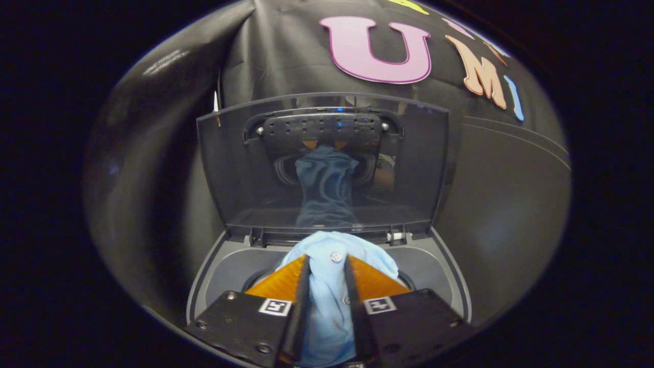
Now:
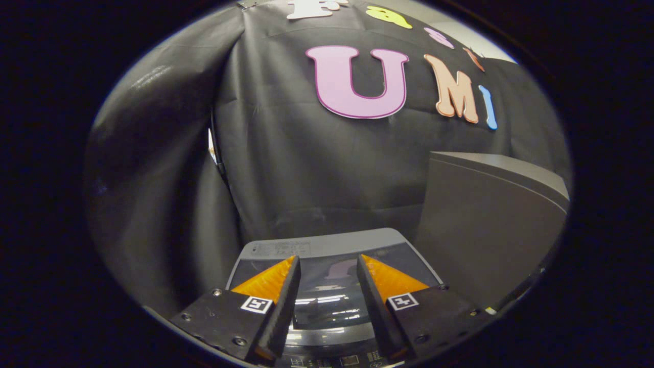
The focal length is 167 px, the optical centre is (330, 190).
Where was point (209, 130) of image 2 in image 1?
[215, 93]
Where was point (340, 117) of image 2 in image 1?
[358, 79]
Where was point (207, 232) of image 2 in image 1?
[201, 197]
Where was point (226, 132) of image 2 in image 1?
[231, 93]
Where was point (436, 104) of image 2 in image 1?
[464, 79]
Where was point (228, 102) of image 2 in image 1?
[235, 65]
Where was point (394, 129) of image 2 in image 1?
[419, 98]
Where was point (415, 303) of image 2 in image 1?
on the gripper
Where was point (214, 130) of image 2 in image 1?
[220, 93]
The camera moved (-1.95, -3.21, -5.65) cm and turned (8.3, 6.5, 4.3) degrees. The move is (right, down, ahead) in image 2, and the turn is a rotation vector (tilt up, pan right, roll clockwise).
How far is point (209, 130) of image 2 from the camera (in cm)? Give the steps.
In image 1: (215, 93)
Lens distortion: too large to triangulate
Depth by eye ≈ 32.5 cm
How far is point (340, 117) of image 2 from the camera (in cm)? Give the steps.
In image 1: (358, 79)
Lens distortion: too large to triangulate
Depth by eye ≈ 42.4 cm
